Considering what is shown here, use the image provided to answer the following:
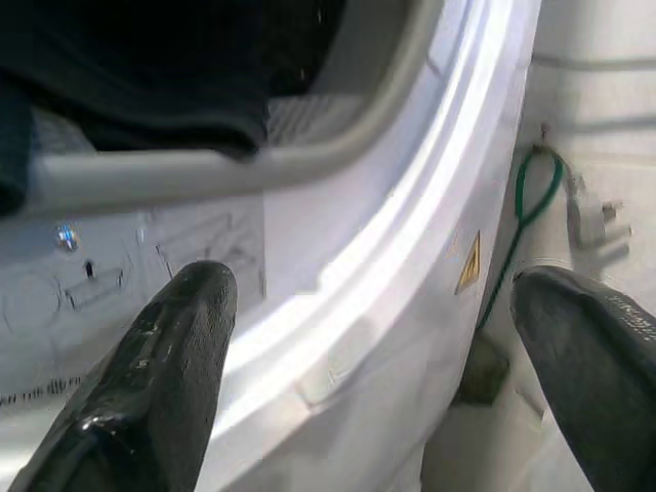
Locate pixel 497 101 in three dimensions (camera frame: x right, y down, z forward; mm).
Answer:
(106, -91, 263)

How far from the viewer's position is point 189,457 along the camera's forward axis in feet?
0.23

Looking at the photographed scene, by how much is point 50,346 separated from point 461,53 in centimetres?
25.7

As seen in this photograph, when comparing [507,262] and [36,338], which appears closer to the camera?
[36,338]

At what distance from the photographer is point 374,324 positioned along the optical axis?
21.6cm

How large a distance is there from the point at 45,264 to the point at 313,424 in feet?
0.42

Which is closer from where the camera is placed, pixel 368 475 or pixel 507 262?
pixel 368 475

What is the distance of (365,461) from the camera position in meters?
0.23

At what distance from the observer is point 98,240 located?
137 millimetres

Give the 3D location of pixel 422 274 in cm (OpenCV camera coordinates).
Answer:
(5.1, 1.6, 23.2)

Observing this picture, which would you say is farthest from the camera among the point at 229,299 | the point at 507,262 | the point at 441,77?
the point at 507,262

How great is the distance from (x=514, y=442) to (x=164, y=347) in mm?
473

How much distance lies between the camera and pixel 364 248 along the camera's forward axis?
0.22 meters

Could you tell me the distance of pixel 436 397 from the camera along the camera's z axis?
0.31 meters

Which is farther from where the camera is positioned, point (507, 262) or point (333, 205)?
point (507, 262)

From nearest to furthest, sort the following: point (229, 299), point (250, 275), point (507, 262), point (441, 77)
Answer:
point (229, 299)
point (250, 275)
point (441, 77)
point (507, 262)

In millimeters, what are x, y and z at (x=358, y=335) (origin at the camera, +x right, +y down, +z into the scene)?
(14, 46, 211)

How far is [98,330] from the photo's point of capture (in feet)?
0.47

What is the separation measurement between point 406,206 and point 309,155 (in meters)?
0.07

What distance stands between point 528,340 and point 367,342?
12.3 cm

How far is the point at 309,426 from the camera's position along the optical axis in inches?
7.51

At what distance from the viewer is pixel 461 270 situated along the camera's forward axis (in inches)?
10.65

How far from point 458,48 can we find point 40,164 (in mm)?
230
